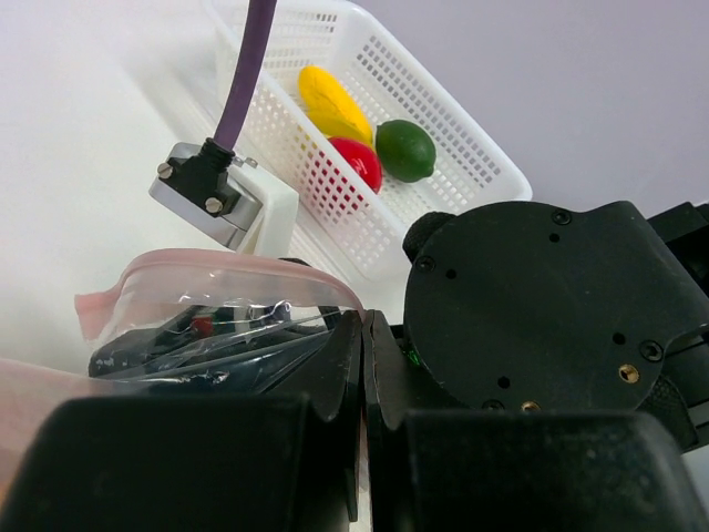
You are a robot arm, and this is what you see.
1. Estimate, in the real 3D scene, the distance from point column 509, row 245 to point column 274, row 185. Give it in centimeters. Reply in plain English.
A straight line from point column 509, row 245 to point column 274, row 185 would be 9.2 centimeters long.
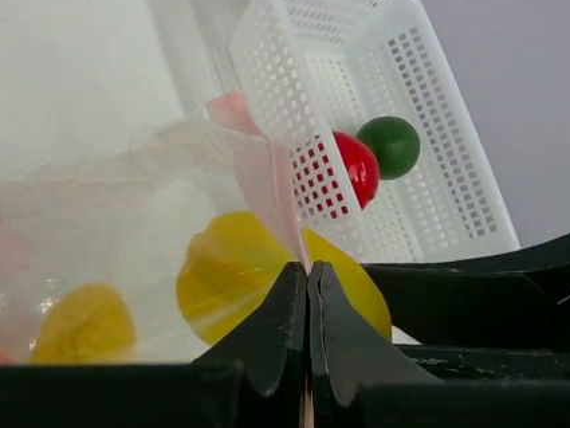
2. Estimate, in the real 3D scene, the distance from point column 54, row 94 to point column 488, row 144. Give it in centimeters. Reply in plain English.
A straight line from point column 54, row 94 to point column 488, row 144 would be 55.9 centimeters long.
